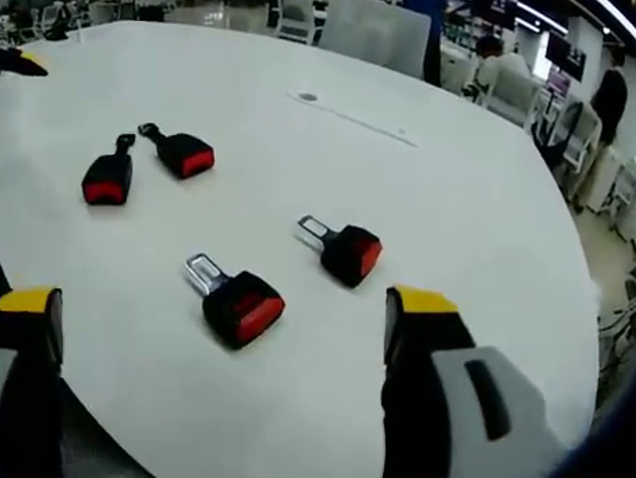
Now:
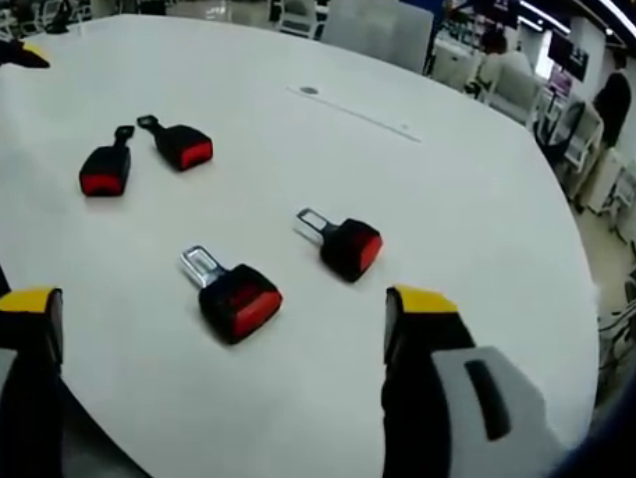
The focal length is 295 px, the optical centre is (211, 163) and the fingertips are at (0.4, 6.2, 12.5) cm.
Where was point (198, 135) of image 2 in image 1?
[199, 144]
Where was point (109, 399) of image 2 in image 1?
[111, 401]
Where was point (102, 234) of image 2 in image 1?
[105, 241]
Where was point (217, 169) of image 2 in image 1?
[219, 176]
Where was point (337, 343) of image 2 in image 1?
[338, 347]
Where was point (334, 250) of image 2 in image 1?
[335, 256]
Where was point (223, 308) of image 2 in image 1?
[227, 314]
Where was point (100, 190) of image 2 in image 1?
[103, 198]
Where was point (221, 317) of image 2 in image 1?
[225, 323]
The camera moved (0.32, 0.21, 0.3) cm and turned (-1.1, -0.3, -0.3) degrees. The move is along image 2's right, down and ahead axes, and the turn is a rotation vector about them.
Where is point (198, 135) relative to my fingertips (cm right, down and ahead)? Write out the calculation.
Same point in image 1: (199, 144)
Lens distortion: small
With the camera's turn undone = (199, 144) rotated by (1.1, 0.3, 0.3) degrees = (201, 138)
Disparity in x = 201 − 198 = 3 px, too small to triangulate
Depth ≈ 36.3 cm
Right of the camera = (x − centre x) × depth / focal length = (198 − 211) × 36.3 / 295 = -1.6 cm
Down from the camera = (y − centre y) × depth / focal length = (135 − 163) × 36.3 / 295 = -3.4 cm
From the fingertips = (right, down, depth) − fingertips = (-1.6, -3.4, 36.3) − (0.4, 6.2, 12.5) = (-2.0, -9.6, 23.8) cm
Between the fingers? no
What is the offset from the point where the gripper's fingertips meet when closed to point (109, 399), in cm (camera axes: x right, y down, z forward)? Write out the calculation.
Same point in image 1: (111, 401)
Lens distortion: too large to triangulate
Depth ≈ 14.0 cm
Right of the camera ≈ -6.7 cm
Down from the camera ≈ 15.6 cm
From the fingertips = (right, down, depth) − fingertips = (-6.7, 15.6, 14.0) − (0.4, 6.2, 12.5) = (-7.1, 9.4, 1.5) cm
Between the fingers? no
